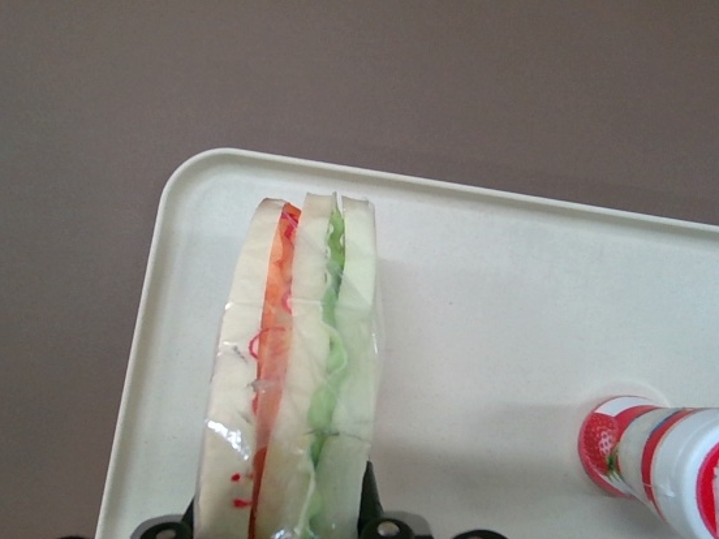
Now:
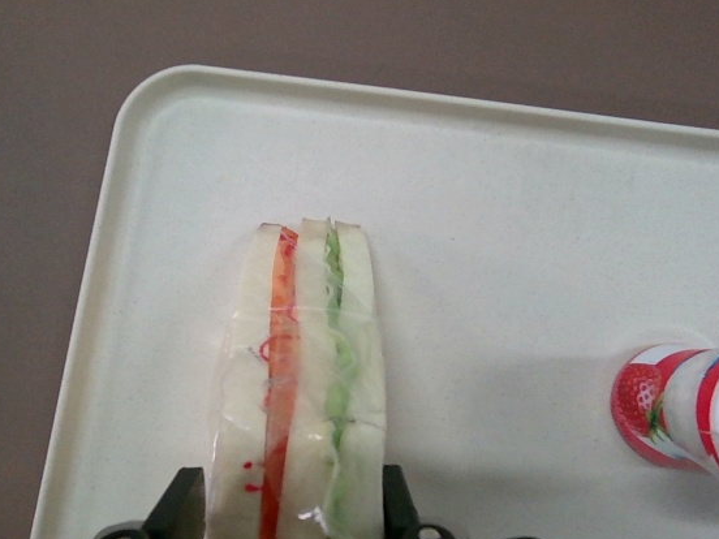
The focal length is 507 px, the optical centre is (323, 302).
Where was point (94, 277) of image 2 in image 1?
[143, 333]
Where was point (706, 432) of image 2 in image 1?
[648, 485]
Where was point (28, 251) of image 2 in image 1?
[80, 306]
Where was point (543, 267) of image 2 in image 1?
[526, 329]
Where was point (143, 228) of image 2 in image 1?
[184, 288]
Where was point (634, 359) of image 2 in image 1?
[598, 409]
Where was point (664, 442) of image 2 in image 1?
[619, 481]
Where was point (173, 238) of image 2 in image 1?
[210, 298]
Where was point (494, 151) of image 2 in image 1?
[487, 228]
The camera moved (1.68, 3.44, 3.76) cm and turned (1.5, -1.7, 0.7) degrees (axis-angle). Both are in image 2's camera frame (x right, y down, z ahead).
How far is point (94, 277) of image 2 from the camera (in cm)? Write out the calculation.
In image 1: (143, 333)
Lens distortion: small
Corrected for the turn = (143, 333) rotated by (-1.5, 1.7, -0.7) degrees = (160, 348)
Shift in y = 348 − 277 = 71 px
Pixels from centre = 348 − 302 = 46 px
Depth = (focal length × move down − pixels from centre × move ahead) ÷ shift = (507 × 3.44 − 46 × 3.76) ÷ 71 = (1744.08 − 172.96) ÷ 71 = 1571.12 ÷ 71 = 22.1 cm
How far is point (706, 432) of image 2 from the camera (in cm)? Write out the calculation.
In image 1: (648, 485)
Lens distortion: small
Corrected for the turn = (648, 485) rotated by (-1.5, 1.7, -0.7) degrees = (675, 500)
Shift in y = 500 − 432 = 68 px
Pixels from centre = 500 − 302 = 198 px
Depth = (focal length × move down − pixels from centre × move ahead) ÷ shift = (507 × 3.44 − 198 × 3.76) ÷ 68 = (1744.08 − 744.48) ÷ 68 = 999.6 ÷ 68 = 14.7 cm
